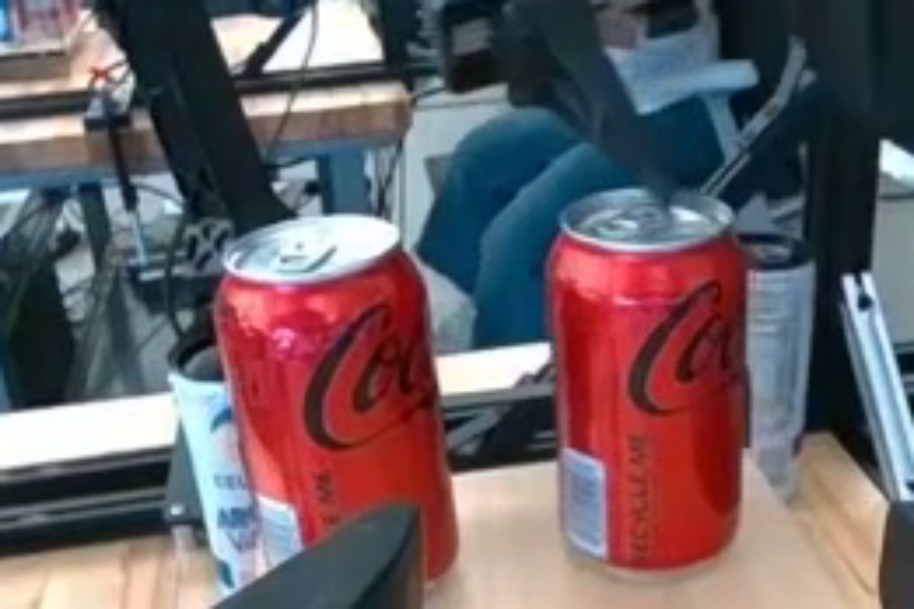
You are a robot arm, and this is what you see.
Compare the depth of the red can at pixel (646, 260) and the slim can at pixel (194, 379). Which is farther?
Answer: the slim can
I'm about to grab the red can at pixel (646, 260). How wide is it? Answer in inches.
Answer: 2.4 in
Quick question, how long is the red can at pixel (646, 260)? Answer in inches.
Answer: 5.1 in
